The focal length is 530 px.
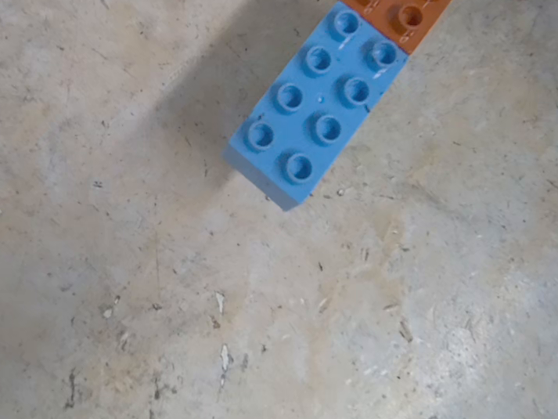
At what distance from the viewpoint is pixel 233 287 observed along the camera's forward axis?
22.4 centimetres

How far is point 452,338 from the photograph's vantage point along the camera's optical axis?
0.805 feet

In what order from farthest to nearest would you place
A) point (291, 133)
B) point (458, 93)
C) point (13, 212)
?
point (458, 93)
point (13, 212)
point (291, 133)

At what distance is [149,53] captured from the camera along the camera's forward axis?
226mm

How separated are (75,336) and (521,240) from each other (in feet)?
0.634

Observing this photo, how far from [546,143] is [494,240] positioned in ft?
0.160

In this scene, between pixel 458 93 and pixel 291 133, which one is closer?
pixel 291 133

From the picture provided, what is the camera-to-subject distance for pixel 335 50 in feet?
0.614

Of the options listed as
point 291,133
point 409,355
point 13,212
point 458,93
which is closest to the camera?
point 291,133

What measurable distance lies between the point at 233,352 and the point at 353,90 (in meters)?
0.108

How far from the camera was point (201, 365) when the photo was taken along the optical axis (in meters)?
0.218

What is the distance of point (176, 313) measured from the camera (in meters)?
0.217

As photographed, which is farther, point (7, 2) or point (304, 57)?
point (7, 2)

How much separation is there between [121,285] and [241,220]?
0.057 m

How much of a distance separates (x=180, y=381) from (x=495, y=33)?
20.4 cm

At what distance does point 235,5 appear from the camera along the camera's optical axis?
0.784ft

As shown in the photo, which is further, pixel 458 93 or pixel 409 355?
pixel 458 93

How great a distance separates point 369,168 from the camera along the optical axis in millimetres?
245

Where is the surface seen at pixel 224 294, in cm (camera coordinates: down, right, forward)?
(3.3, -2.5, 22.3)

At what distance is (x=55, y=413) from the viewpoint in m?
0.201

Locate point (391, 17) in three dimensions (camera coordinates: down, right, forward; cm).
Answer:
(-6.3, 3.7, 19.4)

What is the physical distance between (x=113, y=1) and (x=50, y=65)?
41mm

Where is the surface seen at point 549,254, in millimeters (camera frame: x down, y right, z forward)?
(16, 109, 261)
